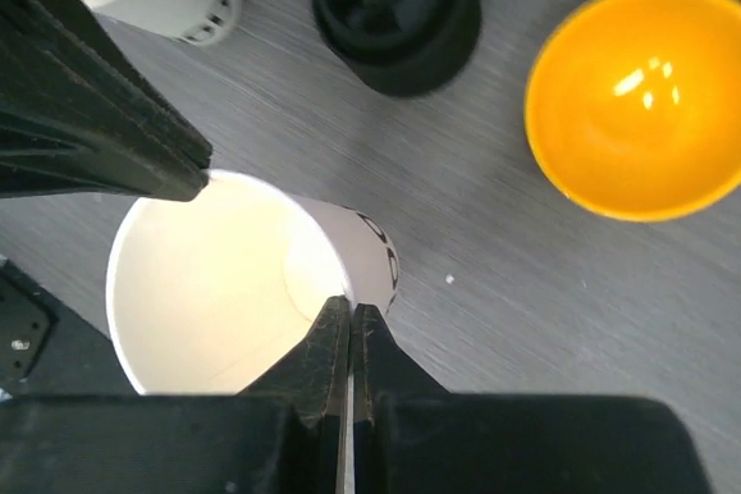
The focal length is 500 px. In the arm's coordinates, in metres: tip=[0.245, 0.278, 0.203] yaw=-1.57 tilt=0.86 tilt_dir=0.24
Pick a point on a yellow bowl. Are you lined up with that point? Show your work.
Yellow bowl: pixel (648, 94)
Spot straight below the gripper: (431, 273)
Gap right in the picture ≈ 0.118 m
Gap up in the picture ≈ 0.102 m
Picture right, in the arm's axes = (cos(yaw), sin(yaw)) = (cos(-1.57), sin(-1.57)) = (0.001, -1.000)
Picture up, in the arm's axes = (-sin(yaw), cos(yaw)) = (1.000, 0.001)
Move = gap right × picture right + gap up × picture up = 0.118 × (0.001, -1.000) + 0.102 × (1.000, 0.001) = (0.102, -0.118) m
Target = tip + move = (0.245, 0.278) + (0.102, -0.118) = (0.347, 0.160) m
Length of the move = √(0.102² + (-0.118)²) = 0.156 m
Lined up (within 0.02 m)? 0.156 ≥ 0.02, so no
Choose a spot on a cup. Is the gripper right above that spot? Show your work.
Cup: pixel (222, 277)
Spot straight below the gripper: (431, 273)
Gap right in the picture ≈ -0.065 m
Gap up in the picture ≈ 0.007 m
Picture right, in the arm's axes = (cos(yaw), sin(yaw)) = (cos(-1.57), sin(-1.57)) = (0.001, -1.000)
Picture up, in the arm's axes = (-sin(yaw), cos(yaw)) = (1.000, 0.001)
Move = gap right × picture right + gap up × picture up = -0.065 × (0.001, -1.000) + 0.007 × (1.000, 0.001) = (0.007, 0.065) m
Target = tip + move = (0.245, 0.278) + (0.007, 0.065) = (0.252, 0.343) m
Length of the move = √(0.007² + 0.065²) = 0.065 m
Lined up (within 0.02 m)? 0.065 ≥ 0.02, so no
